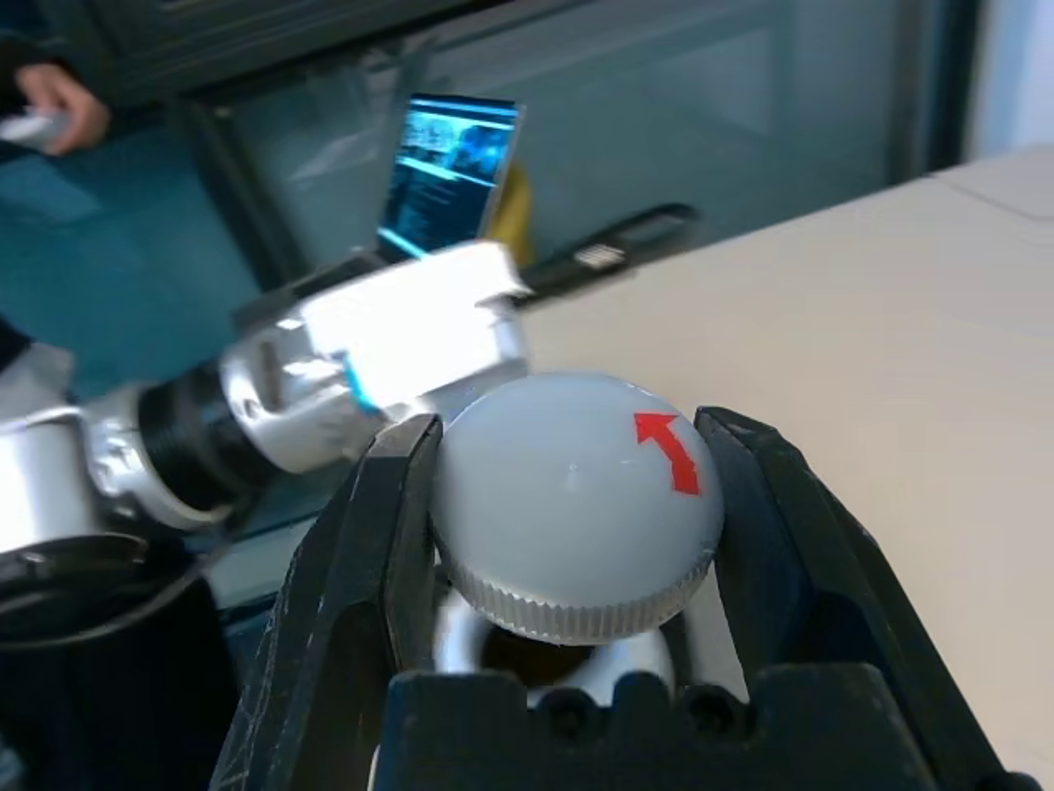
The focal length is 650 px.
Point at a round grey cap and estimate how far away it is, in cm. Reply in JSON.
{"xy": [567, 485], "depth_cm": 10.6}
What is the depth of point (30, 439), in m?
0.25
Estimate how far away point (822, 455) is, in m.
0.40
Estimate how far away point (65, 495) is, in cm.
25.4
